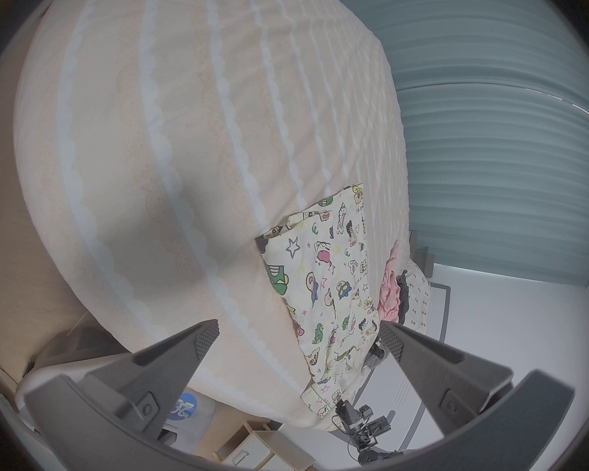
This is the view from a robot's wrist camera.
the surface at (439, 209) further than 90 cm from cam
yes
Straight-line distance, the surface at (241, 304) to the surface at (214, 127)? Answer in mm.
About 194 mm.
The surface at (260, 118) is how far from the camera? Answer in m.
0.182 m.
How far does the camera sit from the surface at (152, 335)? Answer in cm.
Maybe 11.8 cm.
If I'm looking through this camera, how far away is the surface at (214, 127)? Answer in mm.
It's 145 mm away.
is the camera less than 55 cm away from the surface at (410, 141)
no
